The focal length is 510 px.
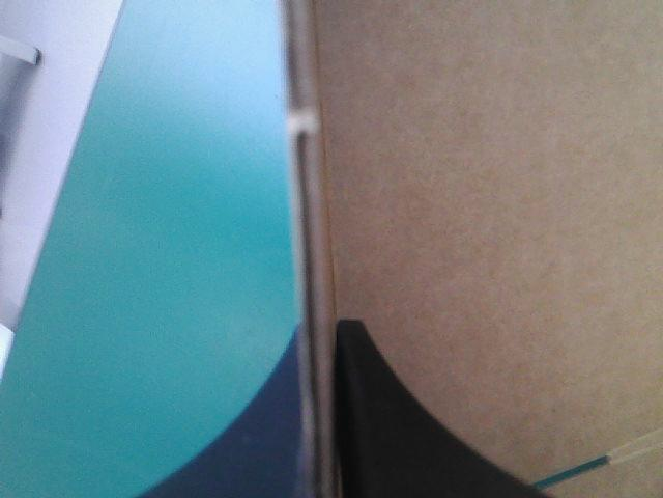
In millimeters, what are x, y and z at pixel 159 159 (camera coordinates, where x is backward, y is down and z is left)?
(-423, -53, 138)

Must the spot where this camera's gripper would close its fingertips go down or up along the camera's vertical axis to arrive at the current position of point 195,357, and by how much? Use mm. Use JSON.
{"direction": "down", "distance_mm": 71}

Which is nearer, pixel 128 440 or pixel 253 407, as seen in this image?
pixel 253 407

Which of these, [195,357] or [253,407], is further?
[195,357]

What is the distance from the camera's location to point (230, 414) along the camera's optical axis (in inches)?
14.81

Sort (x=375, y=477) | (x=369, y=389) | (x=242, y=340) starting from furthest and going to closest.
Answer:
(x=242, y=340), (x=369, y=389), (x=375, y=477)

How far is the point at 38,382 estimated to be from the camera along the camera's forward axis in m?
0.481

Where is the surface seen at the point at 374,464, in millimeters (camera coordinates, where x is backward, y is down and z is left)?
(-65, 30, -6)

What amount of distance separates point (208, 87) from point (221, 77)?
1.3 cm

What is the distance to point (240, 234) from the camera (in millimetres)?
382

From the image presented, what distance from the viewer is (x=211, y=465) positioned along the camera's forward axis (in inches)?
2.55

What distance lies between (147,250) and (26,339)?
0.182 metres

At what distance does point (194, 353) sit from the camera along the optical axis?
39.7 cm

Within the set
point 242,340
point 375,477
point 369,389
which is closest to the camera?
point 375,477

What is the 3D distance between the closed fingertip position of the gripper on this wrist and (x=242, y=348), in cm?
26.9

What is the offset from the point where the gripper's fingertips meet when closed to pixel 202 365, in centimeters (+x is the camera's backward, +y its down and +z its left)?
(-27.2, 7.7, 9.6)

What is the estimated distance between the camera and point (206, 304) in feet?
1.290

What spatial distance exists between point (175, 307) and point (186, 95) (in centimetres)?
16.8

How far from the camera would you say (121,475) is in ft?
1.374

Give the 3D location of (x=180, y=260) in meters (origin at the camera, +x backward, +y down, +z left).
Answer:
(-0.407, 0.030, 0.116)

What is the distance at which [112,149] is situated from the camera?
0.451 m

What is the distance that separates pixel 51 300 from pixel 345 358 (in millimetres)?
465

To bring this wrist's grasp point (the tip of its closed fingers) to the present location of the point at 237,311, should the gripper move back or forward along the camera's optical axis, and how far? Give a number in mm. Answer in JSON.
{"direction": "forward", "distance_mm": 260}

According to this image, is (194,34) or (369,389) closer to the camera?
(369,389)

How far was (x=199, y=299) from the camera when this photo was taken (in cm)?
39.6

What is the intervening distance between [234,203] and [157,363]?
0.479 ft

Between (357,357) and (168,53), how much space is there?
0.392 metres
